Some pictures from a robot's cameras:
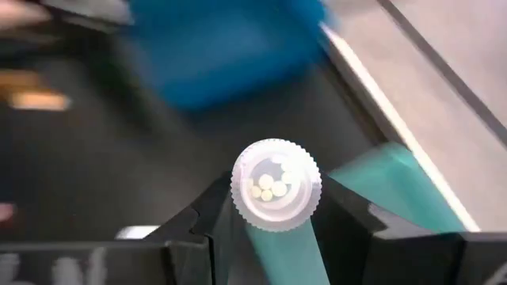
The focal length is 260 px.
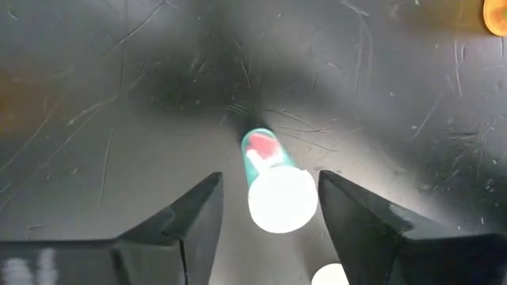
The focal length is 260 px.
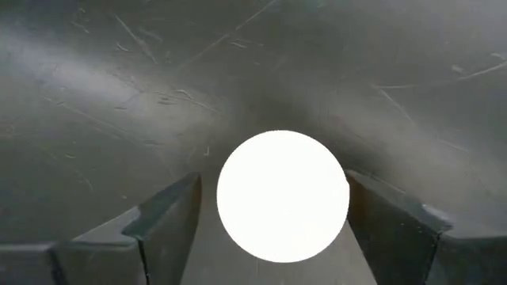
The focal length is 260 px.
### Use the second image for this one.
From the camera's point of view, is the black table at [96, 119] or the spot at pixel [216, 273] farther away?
The spot at pixel [216, 273]

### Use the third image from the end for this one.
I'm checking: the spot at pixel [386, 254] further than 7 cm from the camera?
No

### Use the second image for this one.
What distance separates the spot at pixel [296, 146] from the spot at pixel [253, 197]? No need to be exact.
~8 cm

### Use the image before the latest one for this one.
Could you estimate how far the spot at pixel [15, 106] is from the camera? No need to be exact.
~14 cm

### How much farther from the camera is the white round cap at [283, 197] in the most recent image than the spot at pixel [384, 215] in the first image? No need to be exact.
2 cm

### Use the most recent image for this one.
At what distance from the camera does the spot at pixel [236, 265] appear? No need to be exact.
~16 cm

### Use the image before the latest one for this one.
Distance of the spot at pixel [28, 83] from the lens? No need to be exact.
~14 cm

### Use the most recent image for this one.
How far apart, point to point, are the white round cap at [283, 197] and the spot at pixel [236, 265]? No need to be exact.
~10 cm

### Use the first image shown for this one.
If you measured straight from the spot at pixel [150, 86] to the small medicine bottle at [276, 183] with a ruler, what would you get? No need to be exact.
~36 cm

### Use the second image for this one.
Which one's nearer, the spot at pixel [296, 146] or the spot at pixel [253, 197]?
The spot at pixel [253, 197]

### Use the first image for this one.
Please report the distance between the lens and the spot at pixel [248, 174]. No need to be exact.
~9 cm

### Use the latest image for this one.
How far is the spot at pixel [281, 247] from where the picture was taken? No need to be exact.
~9 cm

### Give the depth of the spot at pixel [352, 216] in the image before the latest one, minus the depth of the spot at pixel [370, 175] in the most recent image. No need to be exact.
-7 cm

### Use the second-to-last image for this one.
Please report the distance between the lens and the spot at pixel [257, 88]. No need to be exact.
~15 cm

